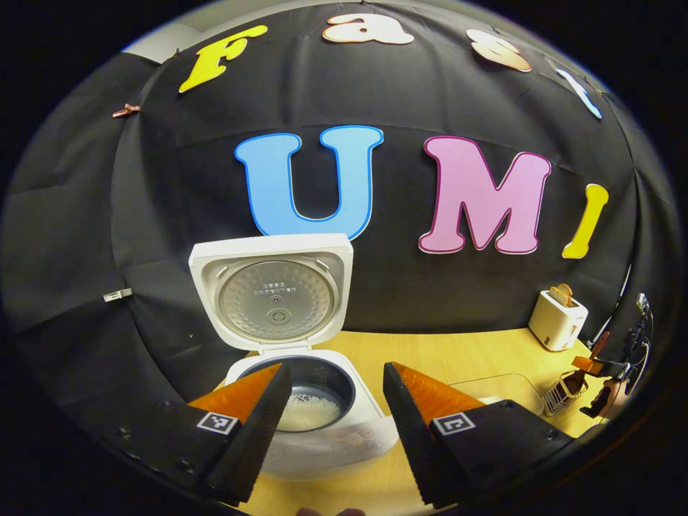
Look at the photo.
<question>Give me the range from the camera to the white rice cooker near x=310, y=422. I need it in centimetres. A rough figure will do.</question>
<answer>32</answer>
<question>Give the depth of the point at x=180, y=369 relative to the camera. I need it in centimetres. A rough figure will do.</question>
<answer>59</answer>
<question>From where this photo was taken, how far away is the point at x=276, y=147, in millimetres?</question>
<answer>441</answer>
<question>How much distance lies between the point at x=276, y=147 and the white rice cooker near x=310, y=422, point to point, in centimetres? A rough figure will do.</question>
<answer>65</answer>
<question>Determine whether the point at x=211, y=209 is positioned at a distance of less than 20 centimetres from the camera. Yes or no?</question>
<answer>No.</answer>
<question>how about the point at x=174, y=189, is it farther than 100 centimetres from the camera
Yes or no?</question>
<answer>No.</answer>
